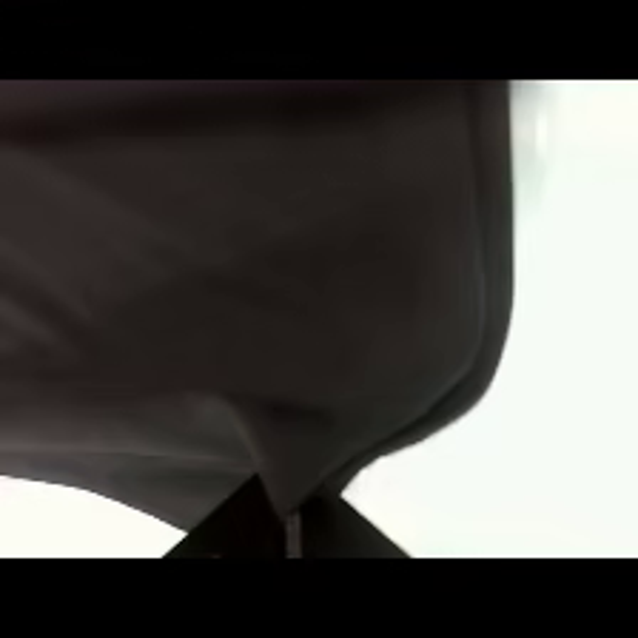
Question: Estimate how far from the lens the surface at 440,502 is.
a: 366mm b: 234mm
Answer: b: 234mm

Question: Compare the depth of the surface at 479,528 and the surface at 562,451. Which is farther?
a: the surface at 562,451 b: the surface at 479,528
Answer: b: the surface at 479,528

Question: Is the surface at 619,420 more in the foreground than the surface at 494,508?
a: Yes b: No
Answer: a: Yes

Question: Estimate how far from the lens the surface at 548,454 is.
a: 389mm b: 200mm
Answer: b: 200mm

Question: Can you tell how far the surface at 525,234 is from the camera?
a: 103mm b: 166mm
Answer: b: 166mm

